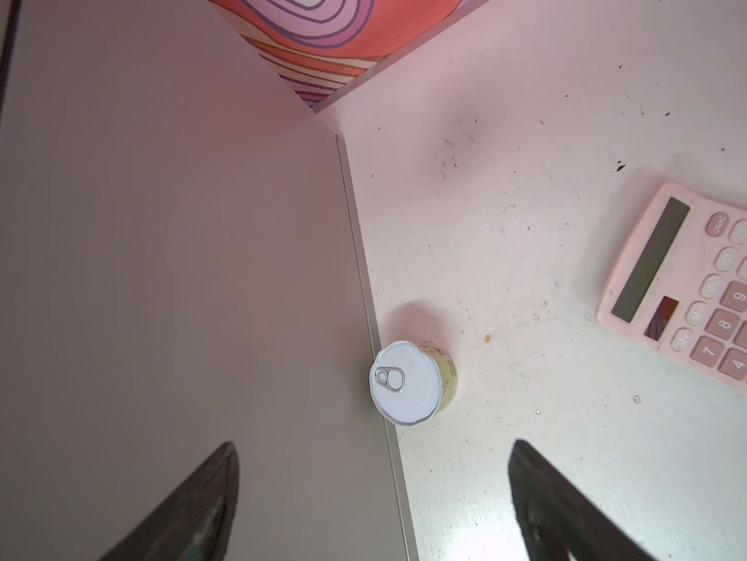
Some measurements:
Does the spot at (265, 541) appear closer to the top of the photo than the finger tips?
Nope.
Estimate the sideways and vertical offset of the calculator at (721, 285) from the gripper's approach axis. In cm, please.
The sideways and vertical offset from the gripper's axis to the calculator at (721, 285) is 27.0 cm right and 2.3 cm down.
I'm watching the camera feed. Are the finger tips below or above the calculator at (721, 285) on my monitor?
In the image, the finger tips are below the calculator at (721, 285).
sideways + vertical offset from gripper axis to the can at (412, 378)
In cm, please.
The alignment correction needed for the can at (412, 378) in gripper coordinates is 4.6 cm right and 12.8 cm down.
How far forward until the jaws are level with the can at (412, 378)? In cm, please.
Counting only the direction the gripper points, the can at (412, 378) is ahead of the jaw tips by 16.8 cm.
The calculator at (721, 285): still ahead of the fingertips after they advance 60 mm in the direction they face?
Yep
